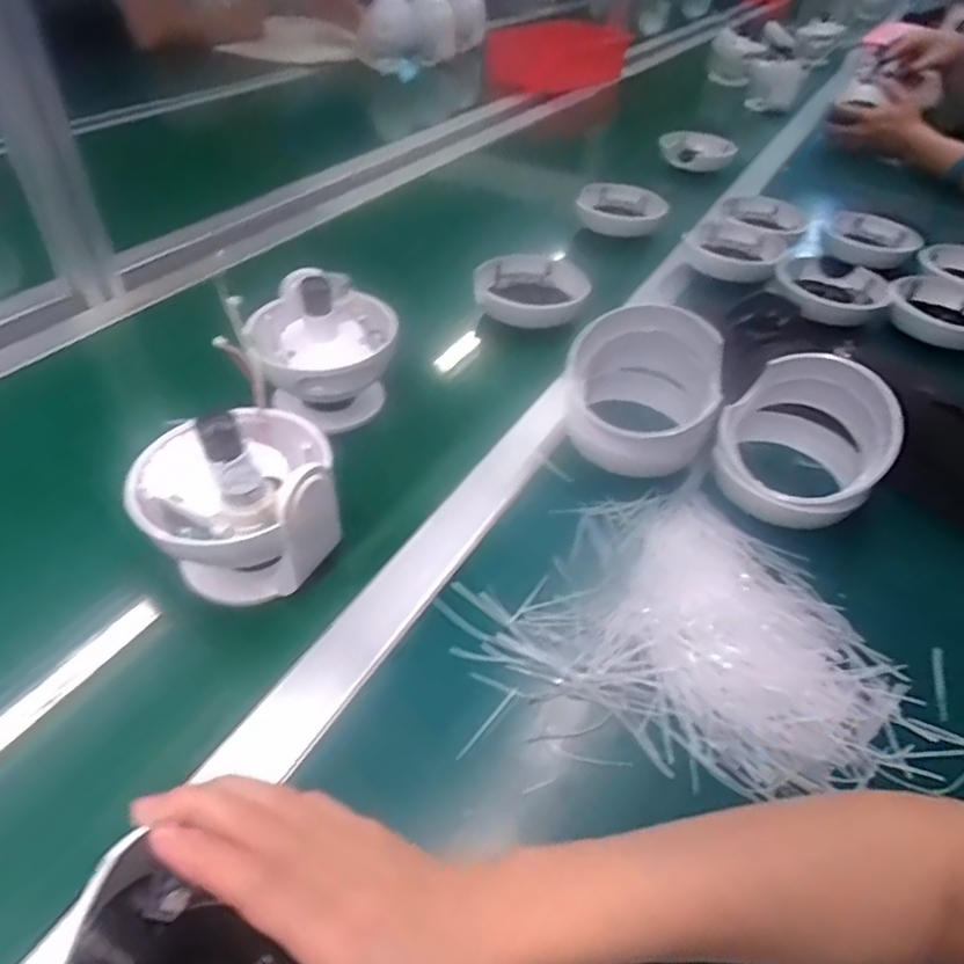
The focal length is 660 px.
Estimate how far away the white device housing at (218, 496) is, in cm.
42.1
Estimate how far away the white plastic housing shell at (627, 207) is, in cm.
89.7
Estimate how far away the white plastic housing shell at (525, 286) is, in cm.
70.6
